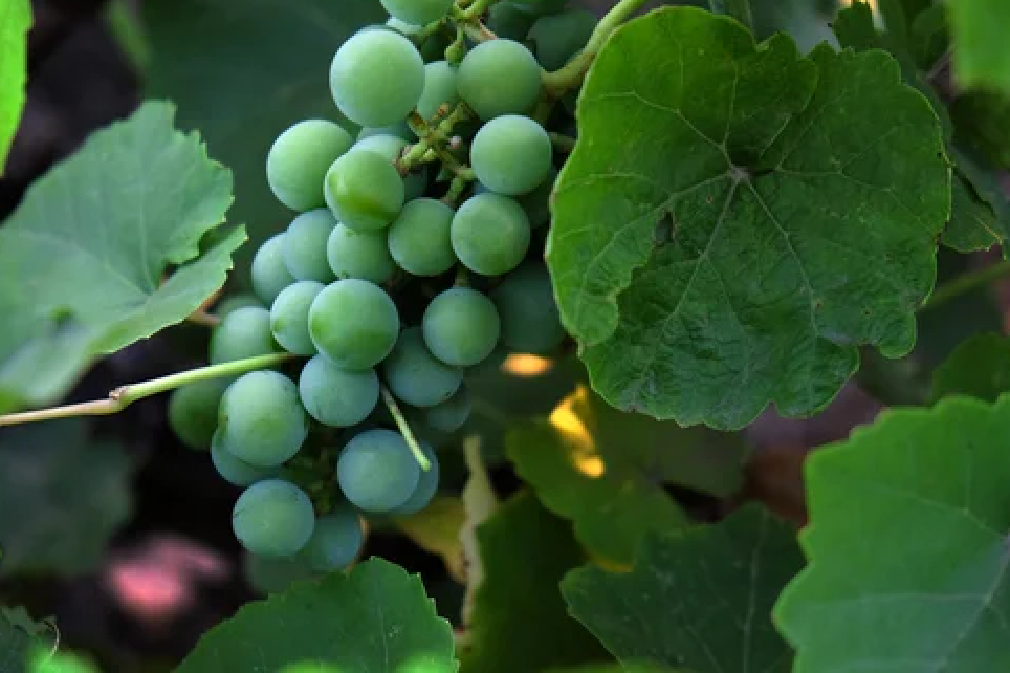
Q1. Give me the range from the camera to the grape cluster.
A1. The camera is 301 millimeters from the grape cluster.

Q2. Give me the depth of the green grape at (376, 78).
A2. I'd estimate 293 millimeters.

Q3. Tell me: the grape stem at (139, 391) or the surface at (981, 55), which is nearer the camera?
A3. Looks like the surface at (981, 55).

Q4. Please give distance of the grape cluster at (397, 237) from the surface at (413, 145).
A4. Straight line: 15 millimeters.

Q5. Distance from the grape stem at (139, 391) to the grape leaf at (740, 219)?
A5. ~96 millimeters

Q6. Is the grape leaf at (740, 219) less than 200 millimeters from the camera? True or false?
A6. false

